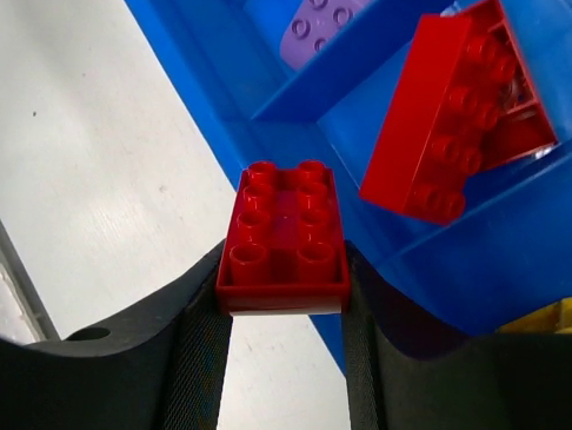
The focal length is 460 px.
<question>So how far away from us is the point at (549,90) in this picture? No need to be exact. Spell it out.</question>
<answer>one hundred eighty-six millimetres</answer>
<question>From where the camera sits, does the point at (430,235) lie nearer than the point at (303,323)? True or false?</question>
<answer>true</answer>
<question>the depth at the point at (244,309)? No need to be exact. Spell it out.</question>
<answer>one hundred thirteen millimetres</answer>
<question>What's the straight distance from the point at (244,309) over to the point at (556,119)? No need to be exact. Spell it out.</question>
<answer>one hundred fifty-six millimetres</answer>
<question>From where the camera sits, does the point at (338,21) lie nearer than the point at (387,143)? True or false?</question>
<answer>false</answer>
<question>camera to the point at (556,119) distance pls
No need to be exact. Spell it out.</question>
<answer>one hundred eighty-six millimetres</answer>
